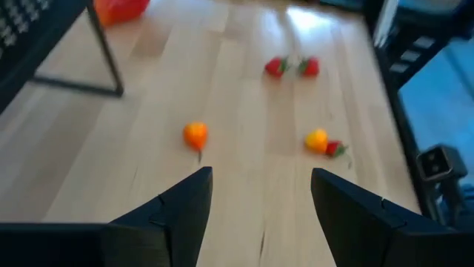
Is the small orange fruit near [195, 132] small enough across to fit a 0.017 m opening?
no

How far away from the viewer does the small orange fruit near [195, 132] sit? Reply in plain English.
From the viewpoint of this photo, the small orange fruit near [195, 132] is 30.9 cm away.

